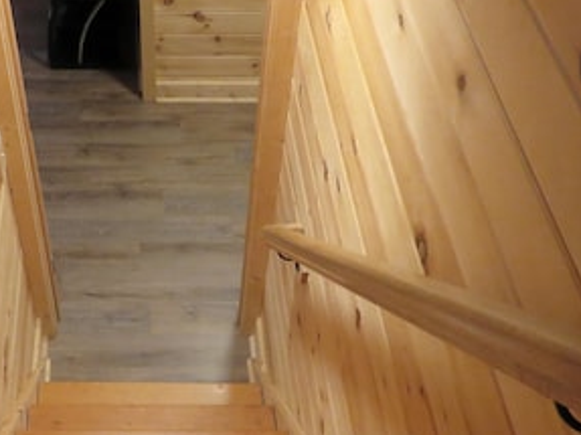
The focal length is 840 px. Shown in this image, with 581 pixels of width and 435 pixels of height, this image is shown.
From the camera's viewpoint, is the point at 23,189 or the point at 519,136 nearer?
the point at 519,136

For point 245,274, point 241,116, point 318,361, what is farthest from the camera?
point 241,116

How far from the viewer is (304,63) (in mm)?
2600

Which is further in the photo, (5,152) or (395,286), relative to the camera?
(5,152)

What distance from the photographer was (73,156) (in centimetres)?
480

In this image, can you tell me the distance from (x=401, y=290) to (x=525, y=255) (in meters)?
0.21

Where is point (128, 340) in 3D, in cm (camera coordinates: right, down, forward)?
(-78, 59, 397)

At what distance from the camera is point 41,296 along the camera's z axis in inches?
140

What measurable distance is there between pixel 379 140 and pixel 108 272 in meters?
2.79

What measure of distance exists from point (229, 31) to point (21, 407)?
8.87 ft

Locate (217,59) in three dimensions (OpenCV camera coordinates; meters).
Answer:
(-0.44, -0.94, 5.10)

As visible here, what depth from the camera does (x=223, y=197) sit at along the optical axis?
4.69 meters

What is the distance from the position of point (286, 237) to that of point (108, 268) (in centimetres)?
222

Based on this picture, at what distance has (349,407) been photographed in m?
2.05

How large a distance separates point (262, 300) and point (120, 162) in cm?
147

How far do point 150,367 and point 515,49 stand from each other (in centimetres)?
309

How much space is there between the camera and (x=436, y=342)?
4.45ft

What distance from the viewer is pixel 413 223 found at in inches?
57.7

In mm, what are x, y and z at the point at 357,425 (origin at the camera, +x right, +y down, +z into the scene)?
(155, 489, 1962)

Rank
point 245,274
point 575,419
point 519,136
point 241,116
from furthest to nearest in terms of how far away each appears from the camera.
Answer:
point 241,116
point 245,274
point 519,136
point 575,419

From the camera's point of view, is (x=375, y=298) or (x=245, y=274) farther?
(x=245, y=274)

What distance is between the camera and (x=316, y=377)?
8.26 ft

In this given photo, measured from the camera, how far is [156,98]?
5.20m
